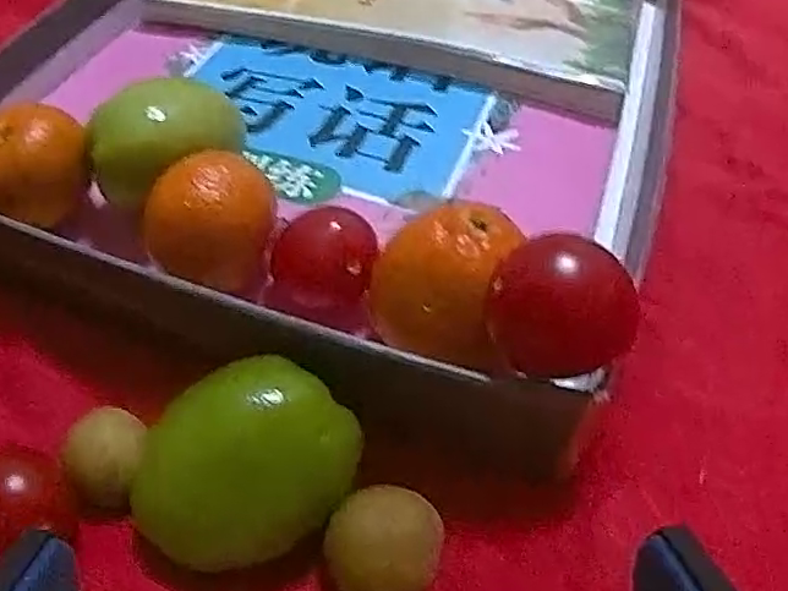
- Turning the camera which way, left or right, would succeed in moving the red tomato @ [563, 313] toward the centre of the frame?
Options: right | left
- right
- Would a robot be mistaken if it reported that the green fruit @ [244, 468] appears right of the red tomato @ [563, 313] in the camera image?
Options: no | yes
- yes
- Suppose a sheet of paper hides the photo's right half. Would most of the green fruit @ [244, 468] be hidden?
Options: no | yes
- no
